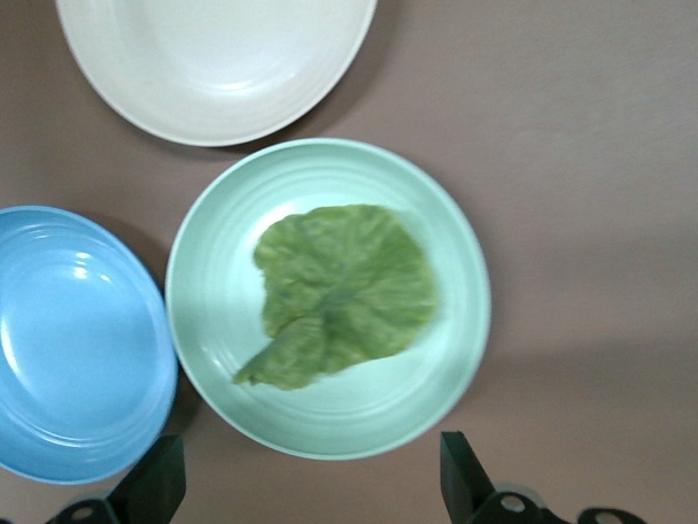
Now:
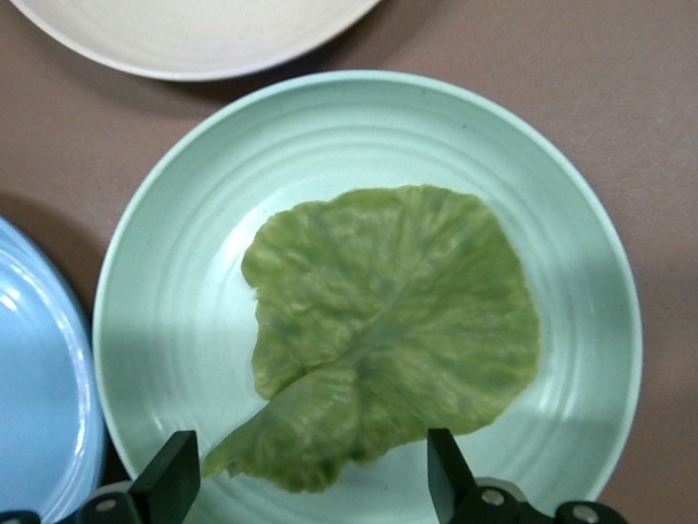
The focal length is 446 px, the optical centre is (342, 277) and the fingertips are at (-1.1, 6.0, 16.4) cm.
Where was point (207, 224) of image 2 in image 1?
[230, 230]
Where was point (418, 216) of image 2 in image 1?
[358, 223]
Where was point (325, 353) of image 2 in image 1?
[306, 308]
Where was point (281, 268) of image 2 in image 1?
[276, 257]
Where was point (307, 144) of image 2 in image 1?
[289, 179]
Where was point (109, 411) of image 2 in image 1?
[179, 348]
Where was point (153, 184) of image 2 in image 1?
[196, 210]
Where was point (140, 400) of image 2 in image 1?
[196, 340]
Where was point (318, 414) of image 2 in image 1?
[300, 344]
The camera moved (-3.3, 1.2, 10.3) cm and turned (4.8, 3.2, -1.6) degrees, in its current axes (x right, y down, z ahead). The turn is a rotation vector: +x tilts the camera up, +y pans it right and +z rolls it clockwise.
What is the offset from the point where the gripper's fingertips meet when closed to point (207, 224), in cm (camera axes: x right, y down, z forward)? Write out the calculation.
In image 1: (230, 230)
Lens distortion: small
Corrected for the turn = (230, 230) rotated by (-4.8, -3.2, 1.6) degrees = (205, 264)
Disparity in y = 264 - 224 = 40 px
Pixels from centre = 264 - 277 = -13 px
Depth = (focal length * move down - pixels from centre * move ahead) / disparity = (446 * 1.2 - (-13) * 10.3) / 40 = (535.2 - (-133.9)) / 40 = 669.1 / 40 = 16.7 cm
Right of the camera = (x - centre x) * depth / focal length = (207 - 342) * 16.7 / 446 = -5.1 cm
Down from the camera = (y - centre y) * depth / focal length = (224 - 277) * 16.7 / 446 = -2.0 cm
Offset = (right, down, depth) - fingertips = (-5.1, -2.0, 16.7) - (-1.1, 6.0, 16.4) = (-4.0, -8.0, 0.3) cm
Between the fingers? no
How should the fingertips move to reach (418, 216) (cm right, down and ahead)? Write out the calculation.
In image 1: (358, 223)
Lens distortion: small
Corrected for the turn = (358, 223) rotated by (-4.8, -3.2, 1.6) degrees = (334, 261)
Disparity in x = 334 - 418 = -84 px
Pixels from centre = 334 - 342 = -8 px
Depth = (focal length * move right - pixels from centre * move ahead) / disparity = (446 * (-3.3) - (-8) * 10.3) / (-84) = (-1471.8 - (-82.4)) / (-84) = -1389.4 / (-84) = 16.5 cm
Right of the camera = (x - centre x) * depth / focal length = (418 - 342) * 16.5 / 446 = 2.8 cm
Down from the camera = (y - centre y) * depth / focal length = (216 - 277) * 16.5 / 446 = -2.3 cm
Offset = (right, down, depth) - fingertips = (2.8, -2.3, 16.5) - (-1.1, 6.0, 16.4) = (3.9, -8.3, 0.1) cm
Between the fingers? no
